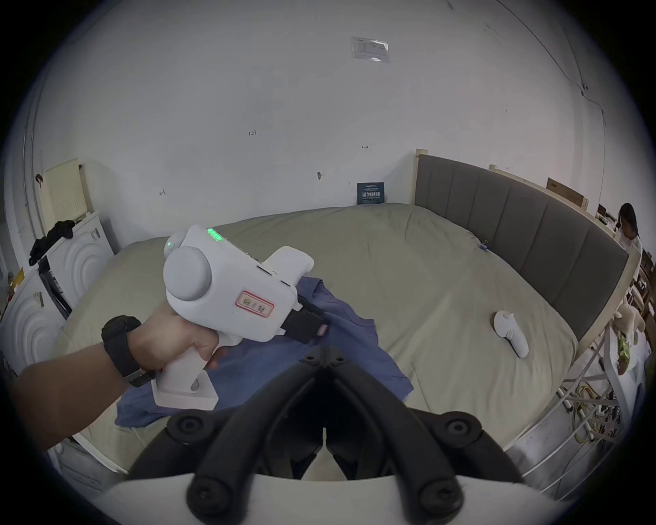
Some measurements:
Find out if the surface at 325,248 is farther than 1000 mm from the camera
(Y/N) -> N
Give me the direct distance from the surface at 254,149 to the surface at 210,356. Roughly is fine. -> about 1040 mm
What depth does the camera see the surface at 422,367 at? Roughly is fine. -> about 304 mm
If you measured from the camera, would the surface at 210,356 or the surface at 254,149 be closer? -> the surface at 210,356
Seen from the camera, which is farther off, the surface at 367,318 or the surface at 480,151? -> the surface at 480,151
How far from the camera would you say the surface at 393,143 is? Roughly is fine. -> about 966 mm
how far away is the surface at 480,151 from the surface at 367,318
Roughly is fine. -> about 1610 mm
